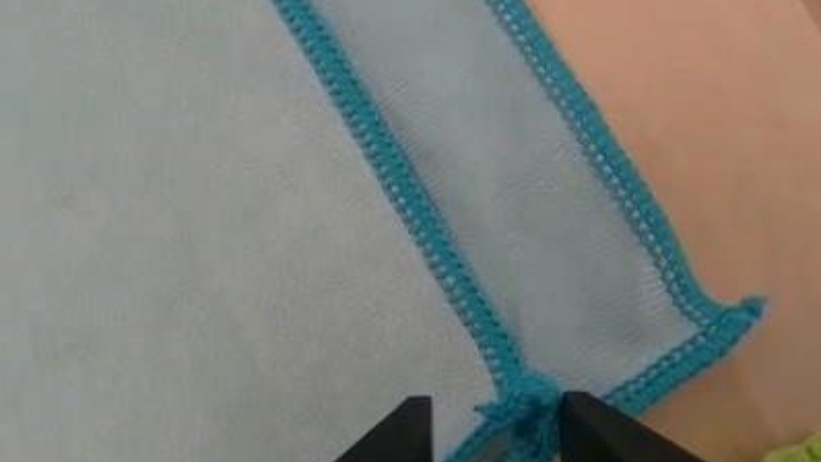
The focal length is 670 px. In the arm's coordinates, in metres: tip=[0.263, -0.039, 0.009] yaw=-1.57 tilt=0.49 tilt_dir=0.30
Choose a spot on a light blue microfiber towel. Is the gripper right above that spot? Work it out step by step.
Light blue microfiber towel: pixel (207, 194)
Going straight down, the gripper lands at: (498, 419)
Offset right in the image ≈ -0.059 m
Offset up in the image ≈ 0.045 m
Image right, in the arm's axes = (cos(yaw), sin(yaw)) = (cos(-1.57), sin(-1.57)) = (0.001, -1.000)
Image up, in the arm's axes = (-sin(yaw), cos(yaw)) = (1.000, 0.001)
Move = offset right × image right + offset up × image up = -0.059 × (0.001, -1.000) + 0.045 × (1.000, 0.001) = (0.045, 0.059) m
Target = tip + move = (0.263, -0.039) + (0.045, 0.059) = (0.308, 0.020) m
Distance to move = √(0.045² + 0.059²) = 0.074 m
Lined up (within 0.02 m)? 0.074 ≥ 0.02, so no
